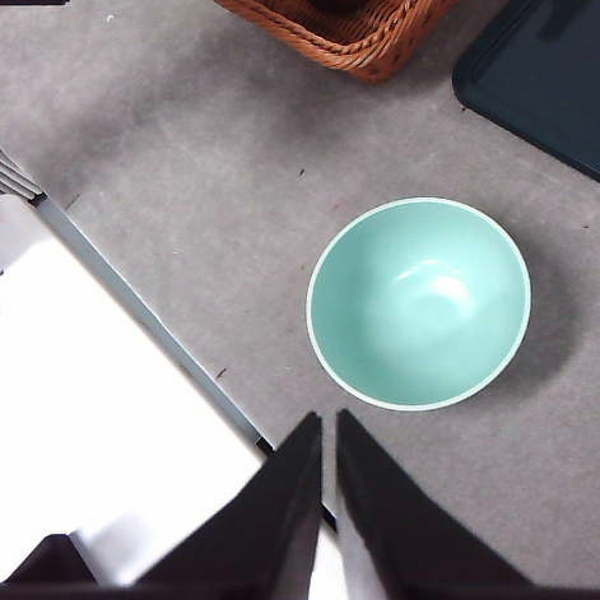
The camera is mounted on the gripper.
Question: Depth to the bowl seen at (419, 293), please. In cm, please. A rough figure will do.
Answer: 36

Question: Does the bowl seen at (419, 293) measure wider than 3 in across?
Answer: Yep.

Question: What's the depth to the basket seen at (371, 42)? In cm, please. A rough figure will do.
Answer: 37

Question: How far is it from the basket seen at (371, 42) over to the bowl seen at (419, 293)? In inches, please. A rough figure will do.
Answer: 6

